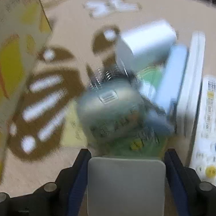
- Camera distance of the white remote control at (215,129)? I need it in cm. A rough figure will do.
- About 14 cm
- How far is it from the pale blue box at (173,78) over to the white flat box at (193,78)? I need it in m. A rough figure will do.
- About 0.03 m
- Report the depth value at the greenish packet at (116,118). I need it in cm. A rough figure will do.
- About 12 cm
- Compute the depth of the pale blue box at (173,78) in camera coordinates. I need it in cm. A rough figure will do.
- About 16 cm
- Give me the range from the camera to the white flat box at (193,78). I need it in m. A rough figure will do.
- About 0.13 m
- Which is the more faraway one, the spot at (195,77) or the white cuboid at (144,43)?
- The white cuboid at (144,43)
